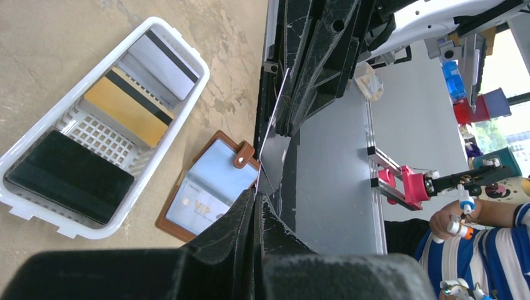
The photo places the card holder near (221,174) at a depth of 15 inches.
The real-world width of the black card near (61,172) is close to 2 inches.
